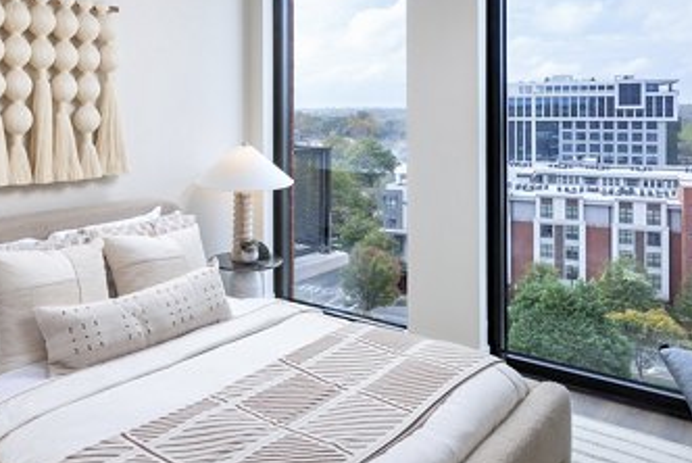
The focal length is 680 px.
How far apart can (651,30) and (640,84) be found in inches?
9.1

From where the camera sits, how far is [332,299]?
4.37 meters

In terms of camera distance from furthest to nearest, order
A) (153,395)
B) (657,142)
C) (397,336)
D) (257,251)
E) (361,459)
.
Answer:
(257,251) > (657,142) > (397,336) > (153,395) > (361,459)

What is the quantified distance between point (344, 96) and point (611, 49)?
152 cm

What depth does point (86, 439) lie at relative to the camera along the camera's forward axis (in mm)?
1796

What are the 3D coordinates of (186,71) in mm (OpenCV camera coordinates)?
(-928, -913, 3936)

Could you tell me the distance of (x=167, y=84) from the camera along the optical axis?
3820 mm

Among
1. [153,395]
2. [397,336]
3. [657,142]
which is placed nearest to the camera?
[153,395]

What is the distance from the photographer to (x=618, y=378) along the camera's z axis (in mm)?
3410

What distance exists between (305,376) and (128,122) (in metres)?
1.99

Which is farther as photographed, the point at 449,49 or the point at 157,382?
the point at 449,49

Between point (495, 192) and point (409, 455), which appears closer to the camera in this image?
point (409, 455)

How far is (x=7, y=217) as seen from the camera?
3.00 meters

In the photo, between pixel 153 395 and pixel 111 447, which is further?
pixel 153 395

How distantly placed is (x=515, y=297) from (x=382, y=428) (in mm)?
1972

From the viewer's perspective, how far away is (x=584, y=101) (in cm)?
343

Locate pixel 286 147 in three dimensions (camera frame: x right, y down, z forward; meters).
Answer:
(-0.39, -0.54, 4.40)

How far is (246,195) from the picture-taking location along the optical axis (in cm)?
393

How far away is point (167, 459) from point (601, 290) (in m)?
2.47

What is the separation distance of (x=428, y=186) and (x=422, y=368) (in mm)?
1585

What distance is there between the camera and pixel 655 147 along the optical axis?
3.22 m

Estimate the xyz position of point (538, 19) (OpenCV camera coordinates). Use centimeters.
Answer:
(94, -104, 354)

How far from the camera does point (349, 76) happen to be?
4.20 m
